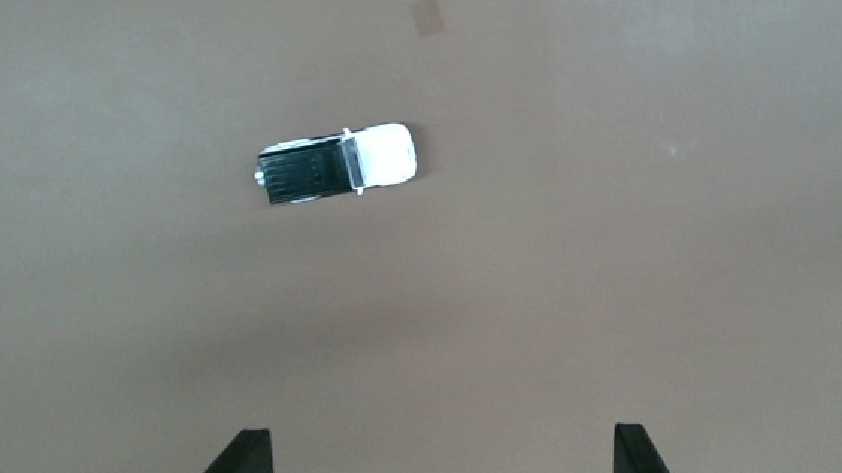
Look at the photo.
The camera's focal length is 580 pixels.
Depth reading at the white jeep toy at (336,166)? 48.2 cm
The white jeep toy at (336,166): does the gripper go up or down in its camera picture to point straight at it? up
